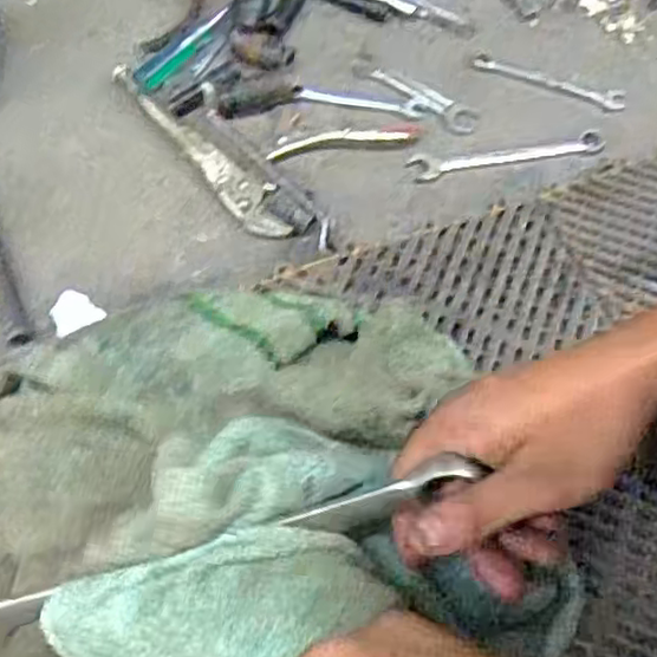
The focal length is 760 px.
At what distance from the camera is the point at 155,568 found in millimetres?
327

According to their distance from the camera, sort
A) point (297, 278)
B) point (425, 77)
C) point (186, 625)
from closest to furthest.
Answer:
point (186, 625) < point (297, 278) < point (425, 77)

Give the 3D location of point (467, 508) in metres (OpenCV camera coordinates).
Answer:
(0.058, 0.075, 0.317)

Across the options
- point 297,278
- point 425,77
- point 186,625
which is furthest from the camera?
point 425,77

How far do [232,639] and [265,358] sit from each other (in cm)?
22.5

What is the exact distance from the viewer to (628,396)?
0.313 metres

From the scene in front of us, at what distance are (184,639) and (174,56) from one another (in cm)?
56.6

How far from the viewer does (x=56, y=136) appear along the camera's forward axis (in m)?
0.670

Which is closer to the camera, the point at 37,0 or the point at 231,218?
the point at 231,218

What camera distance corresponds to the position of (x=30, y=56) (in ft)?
2.308

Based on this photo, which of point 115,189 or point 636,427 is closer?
point 636,427

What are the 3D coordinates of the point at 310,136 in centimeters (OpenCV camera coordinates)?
(-1.7, -17.2, 68.2)

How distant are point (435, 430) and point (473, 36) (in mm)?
544

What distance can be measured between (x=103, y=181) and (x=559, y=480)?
48.8 cm

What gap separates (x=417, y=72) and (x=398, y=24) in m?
0.067

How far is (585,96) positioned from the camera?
72.5 centimetres

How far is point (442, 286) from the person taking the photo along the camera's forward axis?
2.034 feet

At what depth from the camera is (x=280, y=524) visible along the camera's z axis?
0.340 metres

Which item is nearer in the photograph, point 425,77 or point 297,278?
point 297,278

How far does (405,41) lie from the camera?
74.4 centimetres

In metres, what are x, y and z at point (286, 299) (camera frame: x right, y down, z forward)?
(-0.030, -0.021, 0.542)

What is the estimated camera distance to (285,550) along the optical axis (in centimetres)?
33.3

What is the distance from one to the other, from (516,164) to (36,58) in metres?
0.454
